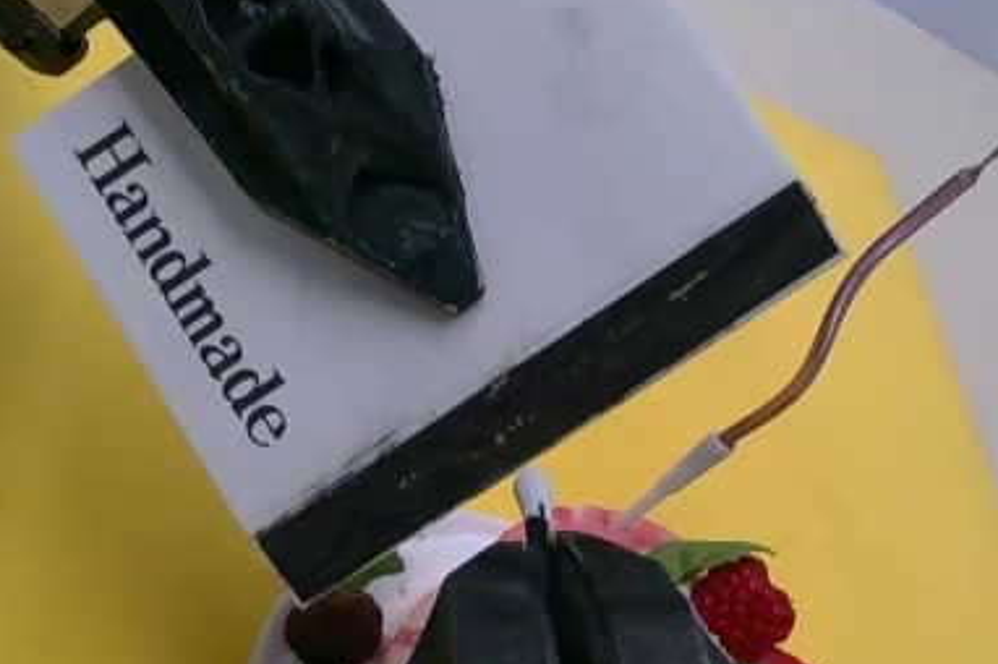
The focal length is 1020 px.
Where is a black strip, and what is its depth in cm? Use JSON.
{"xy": [779, 244], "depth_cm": 12.5}
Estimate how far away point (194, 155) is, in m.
0.13
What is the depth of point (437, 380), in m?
0.13
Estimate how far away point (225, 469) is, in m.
0.13
